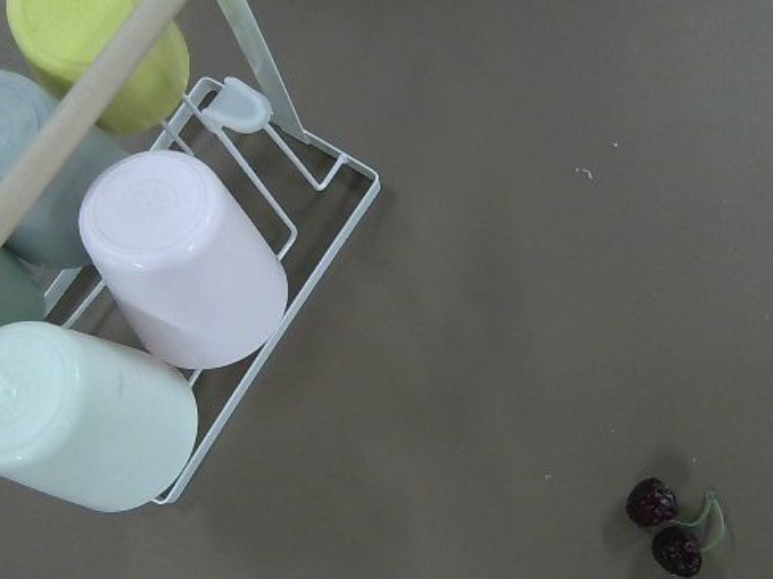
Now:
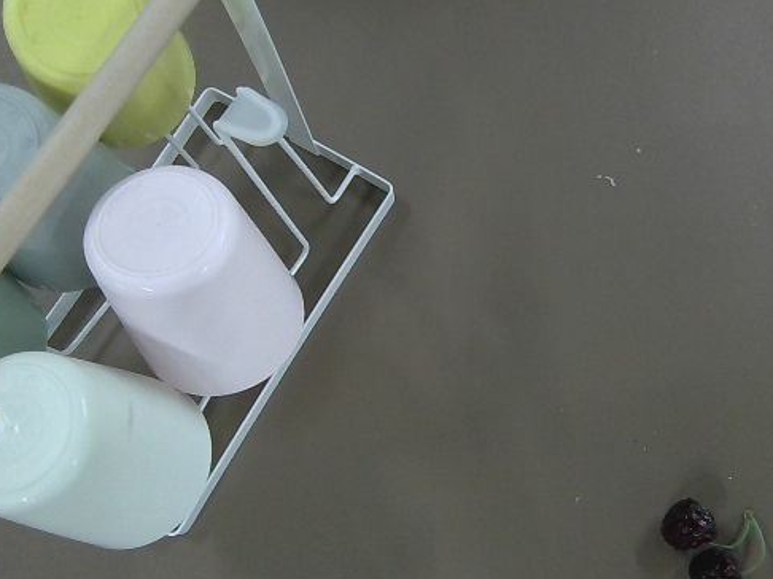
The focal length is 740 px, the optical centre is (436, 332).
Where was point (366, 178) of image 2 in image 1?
[353, 167]
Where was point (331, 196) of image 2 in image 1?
[319, 183]
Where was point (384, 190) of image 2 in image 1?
[370, 178]
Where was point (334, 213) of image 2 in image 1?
[322, 200]
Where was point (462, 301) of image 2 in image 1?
[442, 286]
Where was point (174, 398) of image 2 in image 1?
[163, 370]
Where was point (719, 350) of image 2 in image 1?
[687, 338]
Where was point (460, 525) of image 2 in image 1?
[435, 499]
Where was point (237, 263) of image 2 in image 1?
[222, 242]
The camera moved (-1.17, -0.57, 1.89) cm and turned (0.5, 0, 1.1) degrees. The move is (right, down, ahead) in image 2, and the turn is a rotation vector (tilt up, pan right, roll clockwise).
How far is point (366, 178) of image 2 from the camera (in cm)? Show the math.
In image 1: (353, 167)
Lens distortion: small
Corrected for the turn = (353, 167) rotated by (-0.5, 0, -1.1) degrees = (350, 175)
Disparity in x = 350 - 366 = -16 px
Pixels from centre = 350 - 436 = -86 px
Depth = (focal length × move right - pixels from centre × move ahead) / disparity = (740 × (-1.17) - (-86) × 1.89) / (-16) = (-865.8 - (-162.54)) / (-16) = -703.26 / (-16) = 44.0 cm
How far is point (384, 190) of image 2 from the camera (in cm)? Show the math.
In image 1: (370, 178)
Lens distortion: small
Corrected for the turn = (370, 178) rotated by (-0.5, 0, -1.1) degrees = (367, 186)
Disparity in x = 367 - 384 = -17 px
Pixels from centre = 367 - 436 = -69 px
Depth = (focal length × move right - pixels from centre × move ahead) / disparity = (740 × (-1.17) - (-69) × 1.89) / (-17) = (-865.8 - (-130.41)) / (-17) = -735.39 / (-17) = 43.3 cm
